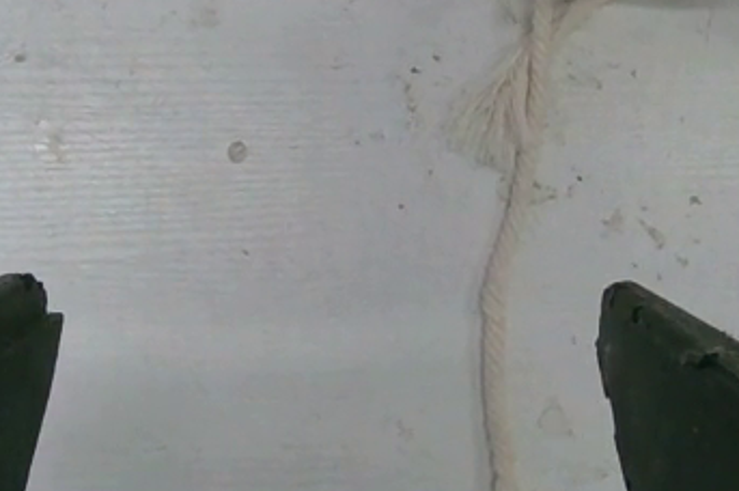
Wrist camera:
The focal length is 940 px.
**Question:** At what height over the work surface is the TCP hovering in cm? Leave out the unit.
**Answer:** 16.3

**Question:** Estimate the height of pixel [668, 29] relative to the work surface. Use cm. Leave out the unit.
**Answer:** 0.0

